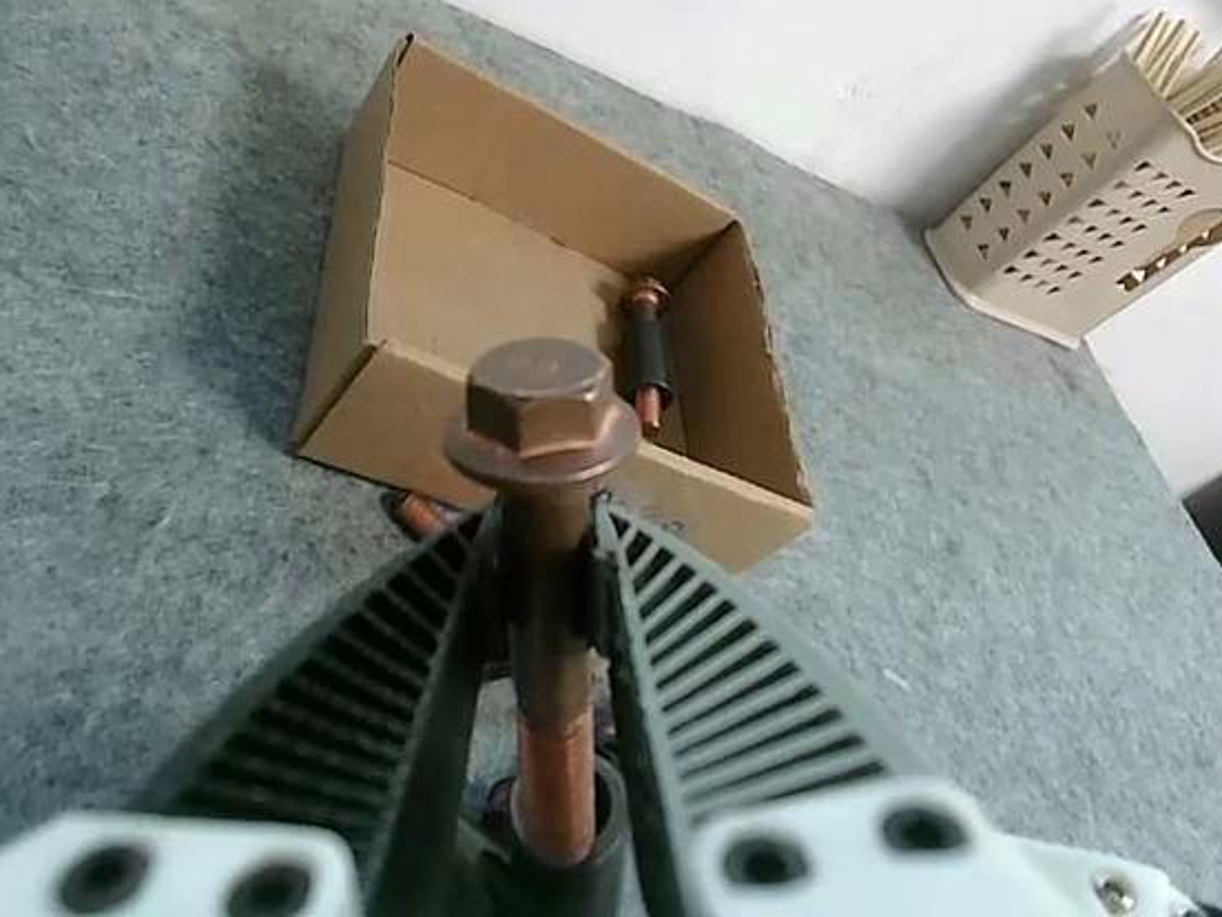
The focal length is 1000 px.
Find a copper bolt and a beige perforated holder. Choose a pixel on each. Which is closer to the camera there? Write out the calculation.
Copper bolt: pixel (543, 521), depth ≈ 11.7 cm
Beige perforated holder: pixel (1114, 187), depth ≈ 57.4 cm
Comparison: 11.7 < 57.4
Closer: copper bolt
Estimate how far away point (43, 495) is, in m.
0.23
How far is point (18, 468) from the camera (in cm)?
23.1
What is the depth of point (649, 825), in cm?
8.3
